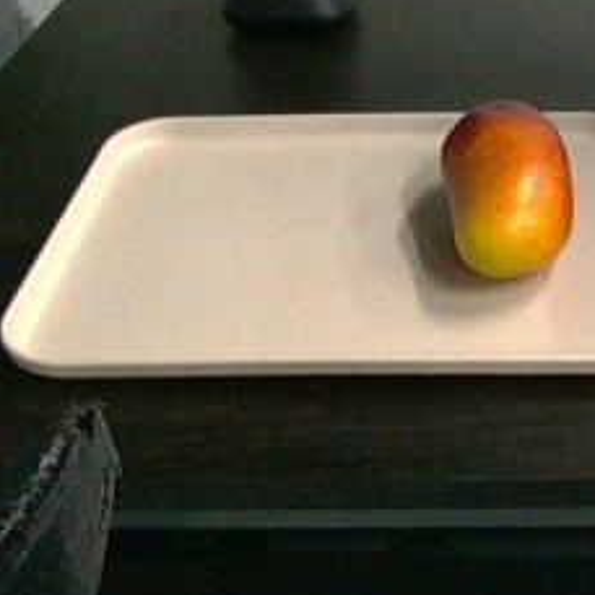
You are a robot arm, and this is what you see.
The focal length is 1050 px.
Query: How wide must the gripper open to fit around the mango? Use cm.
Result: 5.6 centimeters.
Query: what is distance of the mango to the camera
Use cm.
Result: 46.1 centimeters.
